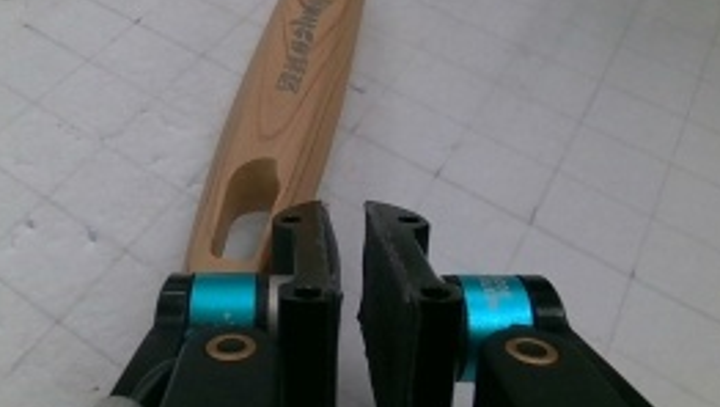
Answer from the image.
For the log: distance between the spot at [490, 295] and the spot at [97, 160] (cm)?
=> 10.0 cm
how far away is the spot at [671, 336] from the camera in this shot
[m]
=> 0.133 m
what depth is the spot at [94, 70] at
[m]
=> 0.152 m
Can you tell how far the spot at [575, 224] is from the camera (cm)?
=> 14.7 cm
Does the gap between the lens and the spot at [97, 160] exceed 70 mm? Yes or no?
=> Yes
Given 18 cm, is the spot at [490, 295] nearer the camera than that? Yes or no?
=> Yes
